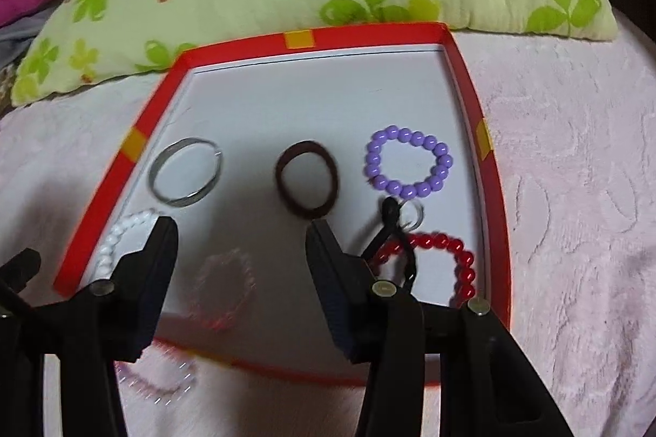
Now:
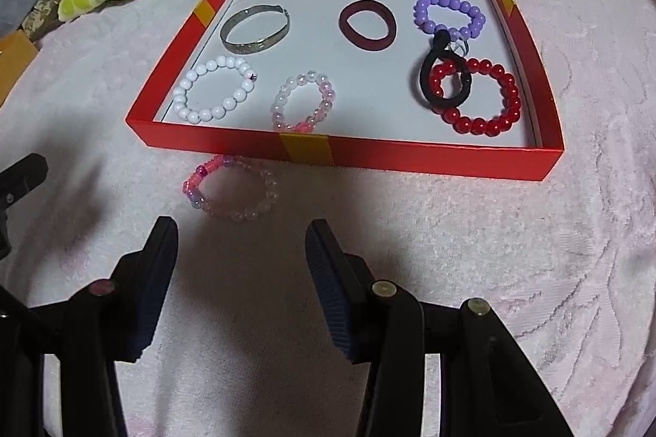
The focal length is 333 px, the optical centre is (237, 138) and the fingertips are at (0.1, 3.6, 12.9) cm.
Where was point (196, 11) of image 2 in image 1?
[124, 145]
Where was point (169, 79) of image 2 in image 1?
[94, 234]
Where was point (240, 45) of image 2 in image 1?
[166, 198]
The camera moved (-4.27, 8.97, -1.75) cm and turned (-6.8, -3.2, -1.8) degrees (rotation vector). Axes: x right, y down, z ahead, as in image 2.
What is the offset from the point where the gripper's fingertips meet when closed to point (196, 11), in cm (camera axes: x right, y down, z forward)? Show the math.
Match in image 1: (124, 145)
Lens distortion: too large to triangulate
Depth by eye ~ 29.1 cm
Right of the camera ~ -3.8 cm
Down from the camera ~ -11.8 cm
From the fingertips = (right, down, depth) - fingertips = (-3.8, -11.8, 29.1) - (0.1, 3.6, 12.9) = (-3.9, -15.4, 16.2) cm
Is that point where the fingertips would close? no
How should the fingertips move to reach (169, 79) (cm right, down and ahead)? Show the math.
Match in image 1: (94, 234)
Lens distortion: too large to triangulate
Depth by eye ~ 26.2 cm
Right of the camera ~ -5.5 cm
Down from the camera ~ -4.8 cm
From the fingertips = (right, down, depth) - fingertips = (-5.5, -4.8, 26.2) - (0.1, 3.6, 12.9) = (-5.6, -8.4, 13.3) cm
Is that point where the fingertips would close? no
